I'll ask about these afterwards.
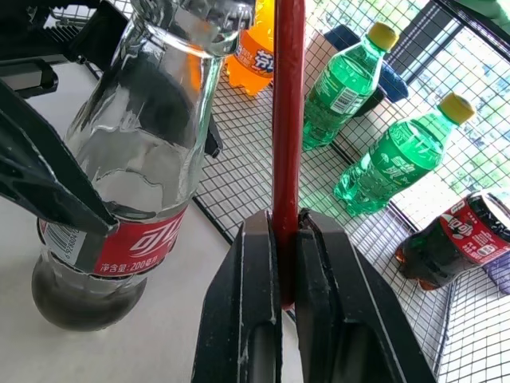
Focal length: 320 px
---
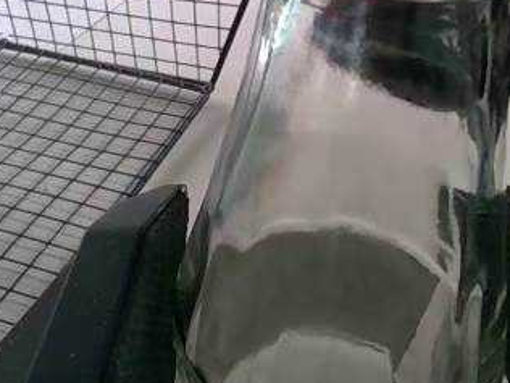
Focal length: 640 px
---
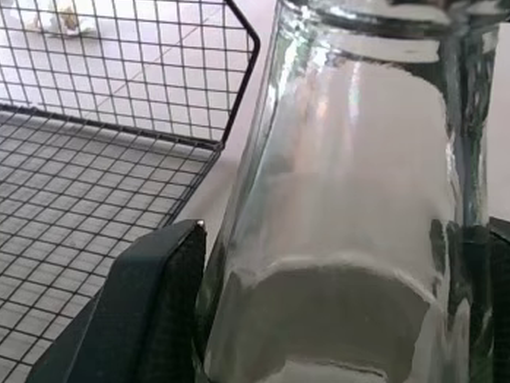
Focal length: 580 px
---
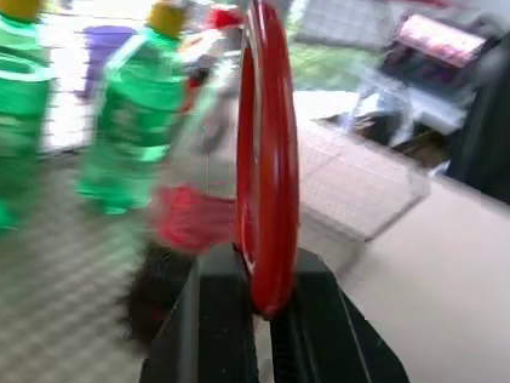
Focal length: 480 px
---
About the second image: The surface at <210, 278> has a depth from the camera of 83 mm.
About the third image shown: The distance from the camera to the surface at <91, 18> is 534 mm.
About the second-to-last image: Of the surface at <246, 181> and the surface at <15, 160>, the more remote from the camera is the surface at <15, 160>.
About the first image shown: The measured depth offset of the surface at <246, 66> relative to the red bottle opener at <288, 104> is 297 mm.
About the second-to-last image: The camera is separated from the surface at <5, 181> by 320 mm.
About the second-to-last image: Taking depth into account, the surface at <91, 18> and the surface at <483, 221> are 518 mm apart.
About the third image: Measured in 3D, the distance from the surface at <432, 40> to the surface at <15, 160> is 312 mm.
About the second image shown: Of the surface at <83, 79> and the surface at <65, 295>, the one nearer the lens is the surface at <65, 295>.
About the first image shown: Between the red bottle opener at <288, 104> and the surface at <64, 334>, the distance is 169 mm.
